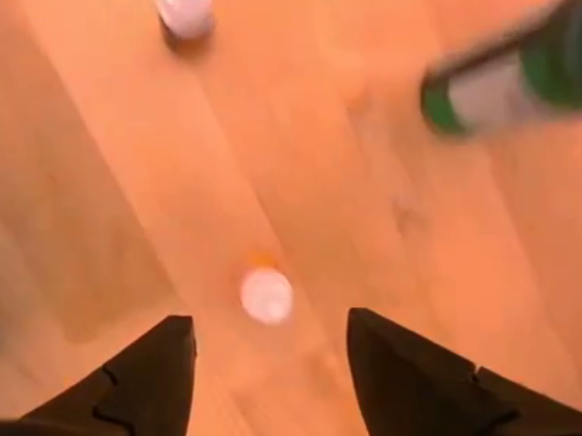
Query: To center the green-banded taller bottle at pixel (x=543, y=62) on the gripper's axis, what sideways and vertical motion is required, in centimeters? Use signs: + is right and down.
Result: (7.4, -5.8)
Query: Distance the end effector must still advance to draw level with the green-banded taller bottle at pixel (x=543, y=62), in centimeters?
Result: 3.7
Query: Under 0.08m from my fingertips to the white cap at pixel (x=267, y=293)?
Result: Yep.
